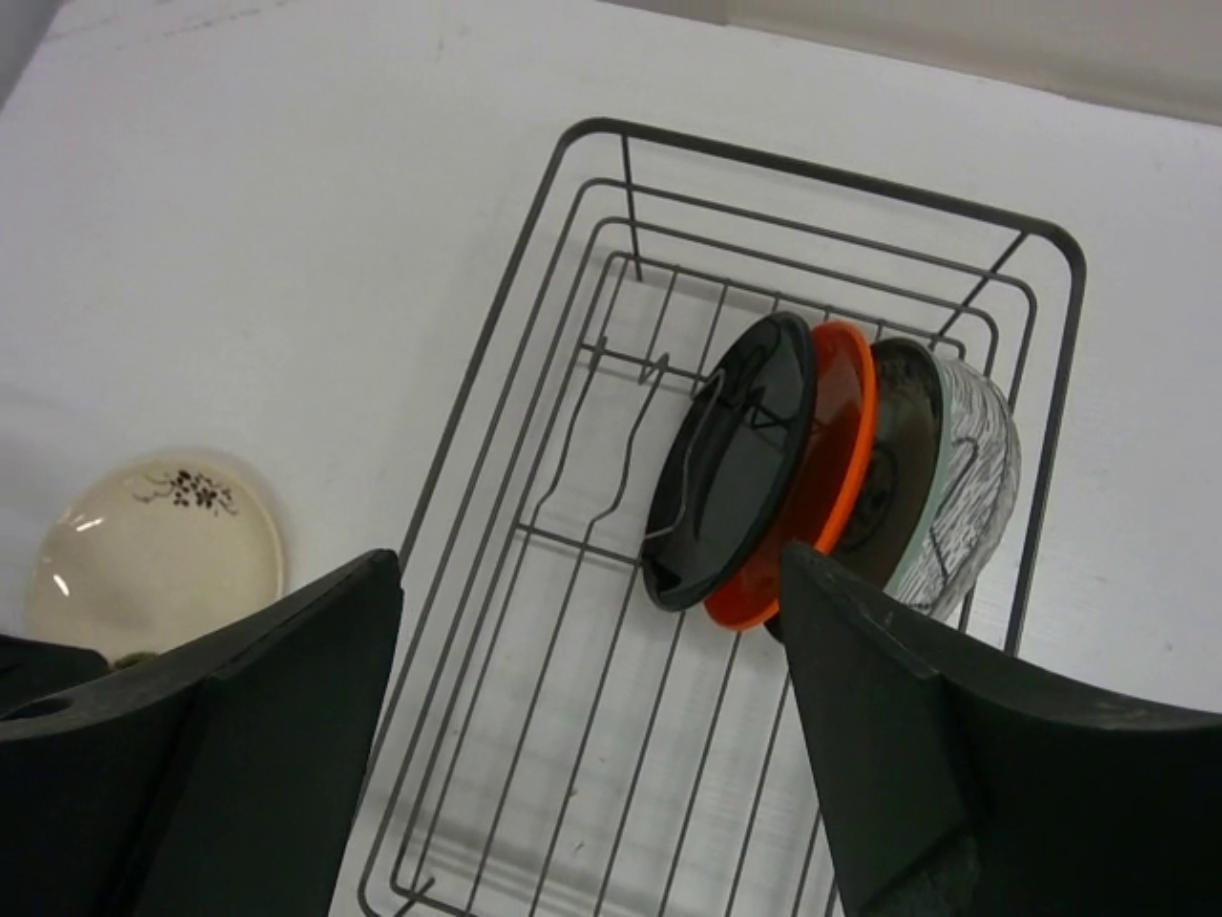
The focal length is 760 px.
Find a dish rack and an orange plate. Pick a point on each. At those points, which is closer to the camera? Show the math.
Dish rack: pixel (587, 753), depth ≈ 40.0 cm
Orange plate: pixel (812, 516), depth ≈ 30.7 cm
Comparison: 30.7 < 40.0
Closer: orange plate
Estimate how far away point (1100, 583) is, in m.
0.405
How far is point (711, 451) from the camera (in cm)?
36.7
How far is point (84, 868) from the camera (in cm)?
6.3
